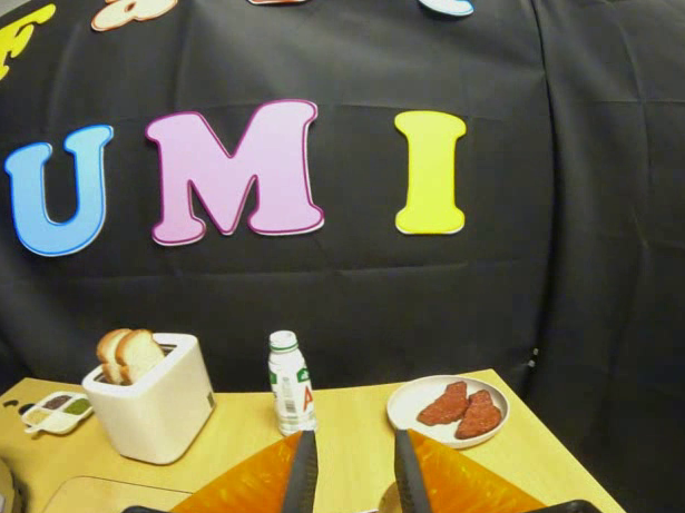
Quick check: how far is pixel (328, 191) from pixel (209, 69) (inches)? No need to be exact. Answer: 17 inches
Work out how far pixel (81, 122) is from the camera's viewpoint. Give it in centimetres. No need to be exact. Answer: 61 centimetres
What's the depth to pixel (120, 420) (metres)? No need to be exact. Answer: 0.39 metres
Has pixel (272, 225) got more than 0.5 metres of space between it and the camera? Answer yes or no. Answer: yes
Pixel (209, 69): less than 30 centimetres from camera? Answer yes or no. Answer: no
